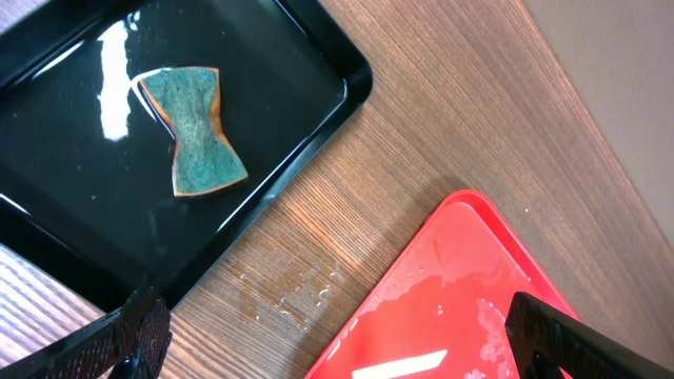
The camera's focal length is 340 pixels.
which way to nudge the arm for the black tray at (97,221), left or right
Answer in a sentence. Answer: Relative to the gripper, the black tray at (97,221) is on the left.
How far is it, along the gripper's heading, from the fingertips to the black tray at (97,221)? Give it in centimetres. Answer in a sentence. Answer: Along the gripper's pointing direction, the black tray at (97,221) lies ahead of the fingertips by 14.3 centimetres.
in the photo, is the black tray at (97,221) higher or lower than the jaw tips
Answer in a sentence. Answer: In the photo, the black tray at (97,221) appears higher than the jaw tips.
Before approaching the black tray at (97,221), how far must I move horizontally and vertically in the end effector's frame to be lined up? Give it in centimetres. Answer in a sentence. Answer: Move the gripper 17.7 centimetres to the left and 5.8 centimetres down.
